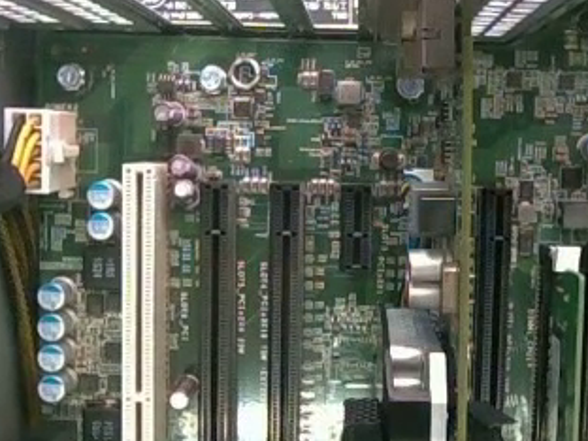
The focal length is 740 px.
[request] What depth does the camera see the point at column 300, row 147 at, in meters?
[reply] approximately 0.222 m
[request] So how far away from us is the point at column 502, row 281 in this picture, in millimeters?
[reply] approximately 218 mm
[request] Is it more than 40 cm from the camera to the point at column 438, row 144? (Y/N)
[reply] N
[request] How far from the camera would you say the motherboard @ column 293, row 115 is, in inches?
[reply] approximately 8.7 in
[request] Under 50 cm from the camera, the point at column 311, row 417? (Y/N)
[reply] Y
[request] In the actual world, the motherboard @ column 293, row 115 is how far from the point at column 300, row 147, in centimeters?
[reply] approximately 1.0 cm
